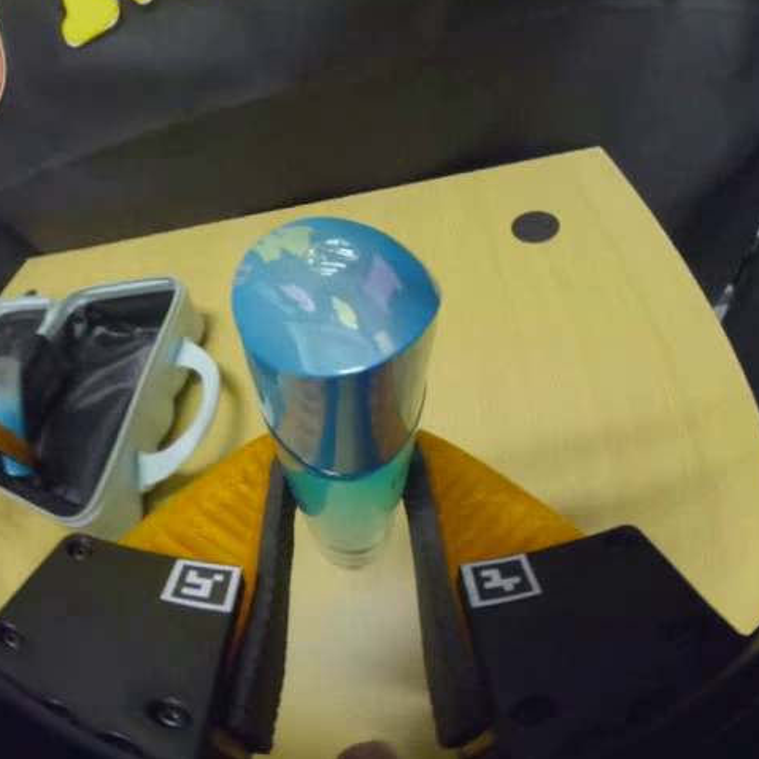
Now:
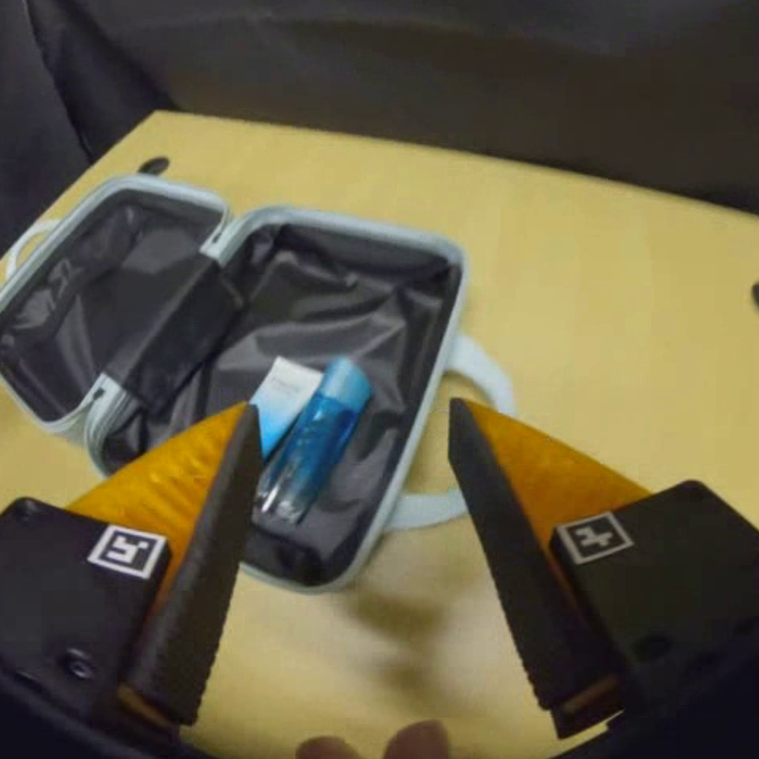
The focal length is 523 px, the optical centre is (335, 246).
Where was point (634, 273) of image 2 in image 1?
hidden
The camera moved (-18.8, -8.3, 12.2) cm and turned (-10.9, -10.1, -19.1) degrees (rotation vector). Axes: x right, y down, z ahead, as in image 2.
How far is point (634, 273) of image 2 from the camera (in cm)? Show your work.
Match in image 1: hidden, so can't triangulate
Estimated depth ≈ 46.9 cm
